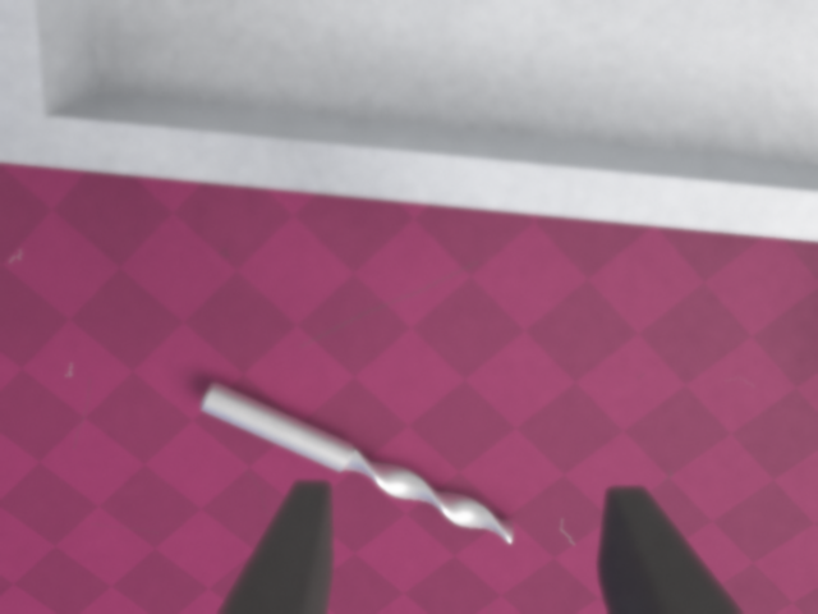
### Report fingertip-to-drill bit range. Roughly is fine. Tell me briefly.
About 54 millimeters straight-line.

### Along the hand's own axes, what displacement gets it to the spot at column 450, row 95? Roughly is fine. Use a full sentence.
Move the gripper 1 millimeter to the left, 41 millimeters up and 47 millimeters forward.

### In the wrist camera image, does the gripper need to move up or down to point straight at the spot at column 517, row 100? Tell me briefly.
Should be up.

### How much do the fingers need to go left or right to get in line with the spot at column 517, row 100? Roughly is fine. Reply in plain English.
Roughly 9 millimeters to the right for the spot at column 517, row 100.

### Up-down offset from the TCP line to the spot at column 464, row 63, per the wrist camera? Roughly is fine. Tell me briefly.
You need 45 millimeters up.

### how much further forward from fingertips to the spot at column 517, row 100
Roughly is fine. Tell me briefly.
47 millimeters more.

